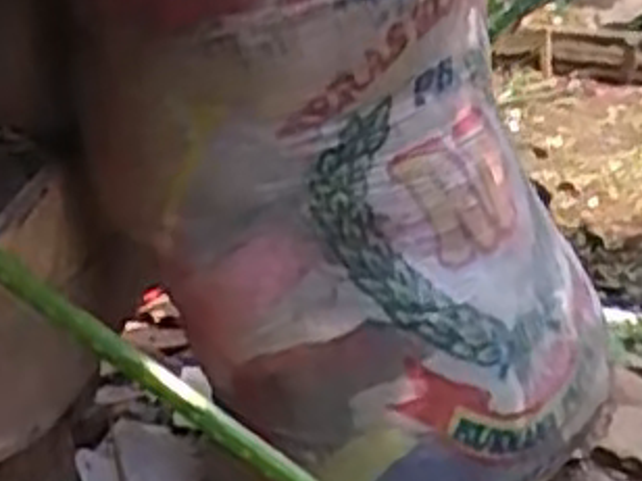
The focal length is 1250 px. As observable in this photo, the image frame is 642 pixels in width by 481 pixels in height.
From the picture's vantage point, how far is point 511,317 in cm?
106.2

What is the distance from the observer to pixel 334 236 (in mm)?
988

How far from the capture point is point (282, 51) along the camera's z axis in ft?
2.909

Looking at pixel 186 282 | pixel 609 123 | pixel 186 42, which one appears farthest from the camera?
pixel 609 123

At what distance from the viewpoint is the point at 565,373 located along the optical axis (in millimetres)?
1126

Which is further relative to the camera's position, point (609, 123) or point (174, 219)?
point (609, 123)

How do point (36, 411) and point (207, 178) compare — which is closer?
point (207, 178)

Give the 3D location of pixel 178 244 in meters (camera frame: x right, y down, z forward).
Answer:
(-0.114, 0.003, 1.001)

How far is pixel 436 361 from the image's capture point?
100.1cm

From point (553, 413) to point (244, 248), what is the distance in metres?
0.321

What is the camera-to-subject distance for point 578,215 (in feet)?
7.722

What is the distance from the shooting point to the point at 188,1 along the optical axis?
0.873m

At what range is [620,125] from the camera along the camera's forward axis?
282.5cm

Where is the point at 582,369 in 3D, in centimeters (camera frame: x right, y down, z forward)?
(23.1, 11.4, 115.5)

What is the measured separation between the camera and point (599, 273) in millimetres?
2160

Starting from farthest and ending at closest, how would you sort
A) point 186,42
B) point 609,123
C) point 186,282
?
point 609,123, point 186,282, point 186,42

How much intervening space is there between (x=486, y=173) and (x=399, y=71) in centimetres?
13.9

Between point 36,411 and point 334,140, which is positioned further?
point 36,411

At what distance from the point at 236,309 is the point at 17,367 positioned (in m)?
0.187

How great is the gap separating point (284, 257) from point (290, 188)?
5.6 centimetres

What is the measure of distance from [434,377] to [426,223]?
121 mm

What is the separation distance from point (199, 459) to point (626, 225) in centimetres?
131.8

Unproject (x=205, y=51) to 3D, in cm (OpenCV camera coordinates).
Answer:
(-8.3, -13.7, 89.6)
